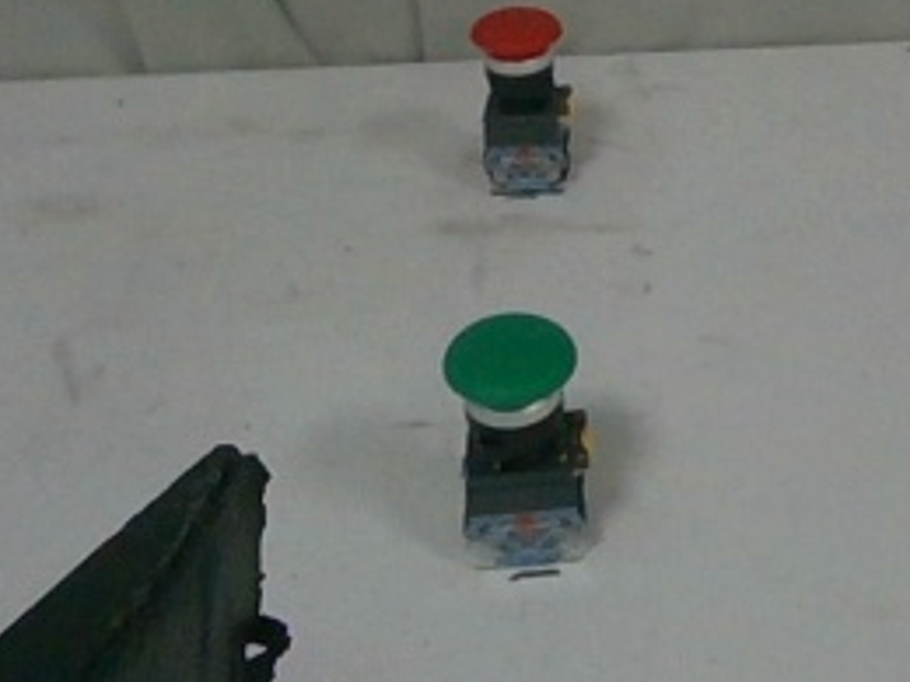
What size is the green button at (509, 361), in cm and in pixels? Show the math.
True size ≈ 3.7 cm
Opposite edges: (446, 361), (575, 361)
Apparent size = 575 - 446 = 129 px
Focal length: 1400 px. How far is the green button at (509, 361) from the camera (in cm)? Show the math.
Distance = focal length * true size / apparent size = 1400 * 3.7 / 129 = 40.2 cm
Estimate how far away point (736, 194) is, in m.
0.61
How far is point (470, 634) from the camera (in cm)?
40.9
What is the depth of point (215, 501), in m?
0.09
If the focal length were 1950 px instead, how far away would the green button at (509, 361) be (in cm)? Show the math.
Distance = focal length * true size / apparent size = 1950 * 3.7 / 129 = 55.9 cm
